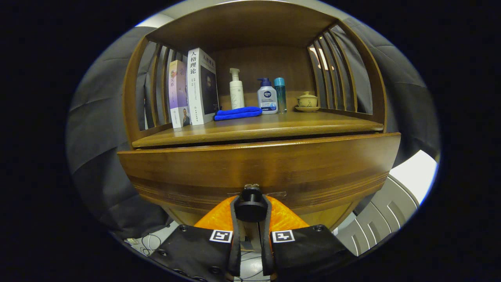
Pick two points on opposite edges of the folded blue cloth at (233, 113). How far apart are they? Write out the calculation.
True size ≈ 13.9 cm
Endpoints: (214, 116), (262, 110)
Size in pixels = √((262 − 214)² + (116 − 110)²) = 48 px
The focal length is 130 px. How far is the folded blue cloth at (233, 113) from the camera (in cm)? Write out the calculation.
Depth = focal length × true size ÷ size in pixels = 130 × 13.9 ÷ 48 = 37.6 cm
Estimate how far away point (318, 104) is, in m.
0.446
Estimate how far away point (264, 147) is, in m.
0.144
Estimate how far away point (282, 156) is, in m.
0.149
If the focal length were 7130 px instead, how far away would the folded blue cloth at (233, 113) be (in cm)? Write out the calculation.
Depth = focal length × true size ÷ size in pixels = 7130 × 13.9 ÷ 48 = 2064.7 cm
